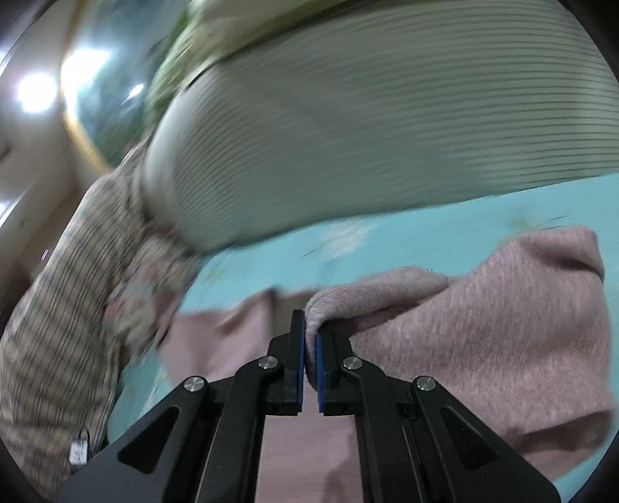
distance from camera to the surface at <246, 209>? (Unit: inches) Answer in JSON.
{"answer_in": 19.1}
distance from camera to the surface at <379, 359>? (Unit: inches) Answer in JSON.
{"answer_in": 4.9}
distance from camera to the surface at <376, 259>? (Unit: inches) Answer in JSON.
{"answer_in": 12.4}
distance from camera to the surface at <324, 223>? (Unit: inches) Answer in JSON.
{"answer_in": 16.9}
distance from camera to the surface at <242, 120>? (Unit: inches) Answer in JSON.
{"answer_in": 13.2}
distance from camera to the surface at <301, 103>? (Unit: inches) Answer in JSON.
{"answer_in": 11.2}
